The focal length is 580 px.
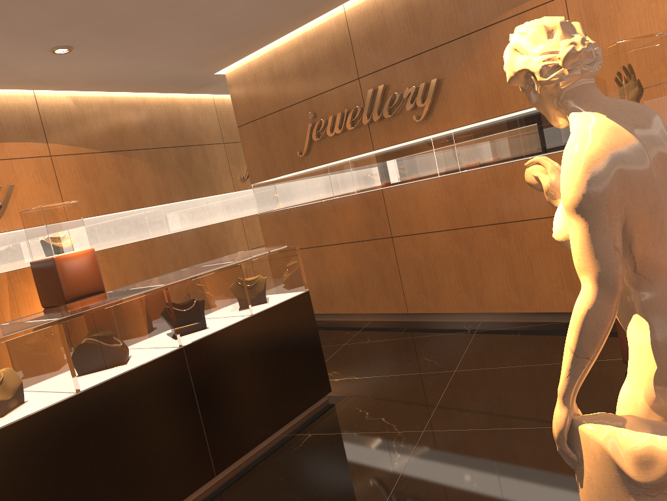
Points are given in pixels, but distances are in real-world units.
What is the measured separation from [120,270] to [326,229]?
2.58 metres

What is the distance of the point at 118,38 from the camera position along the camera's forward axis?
5.29 meters

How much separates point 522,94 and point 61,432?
13.5 feet

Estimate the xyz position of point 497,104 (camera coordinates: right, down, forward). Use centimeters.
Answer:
(141, -125, 494)

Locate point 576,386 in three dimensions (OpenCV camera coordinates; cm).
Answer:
(54, 30, 130)

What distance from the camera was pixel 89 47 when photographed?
536 cm

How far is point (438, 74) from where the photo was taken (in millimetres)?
5270

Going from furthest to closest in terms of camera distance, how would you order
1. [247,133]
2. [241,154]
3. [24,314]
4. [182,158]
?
[241,154] > [182,158] > [247,133] > [24,314]

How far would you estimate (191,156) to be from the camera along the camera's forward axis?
820cm

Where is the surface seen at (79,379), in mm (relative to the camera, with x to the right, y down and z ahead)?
(-1226, 625, 2792)

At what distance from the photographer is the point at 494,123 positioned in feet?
16.4

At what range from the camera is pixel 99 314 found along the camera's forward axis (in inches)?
115

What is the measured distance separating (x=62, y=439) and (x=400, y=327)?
3908 mm

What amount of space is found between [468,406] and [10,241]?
4.94 m

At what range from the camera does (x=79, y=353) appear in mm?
2810

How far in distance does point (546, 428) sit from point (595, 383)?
66 centimetres

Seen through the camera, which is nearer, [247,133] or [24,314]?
[24,314]

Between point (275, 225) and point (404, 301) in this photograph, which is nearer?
point (404, 301)

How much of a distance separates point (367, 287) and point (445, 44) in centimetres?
268

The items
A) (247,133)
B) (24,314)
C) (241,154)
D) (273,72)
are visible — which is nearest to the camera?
(24,314)

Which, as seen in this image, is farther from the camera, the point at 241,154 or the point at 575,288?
the point at 241,154

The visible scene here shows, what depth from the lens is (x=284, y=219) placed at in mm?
7198

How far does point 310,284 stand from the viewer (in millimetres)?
7130
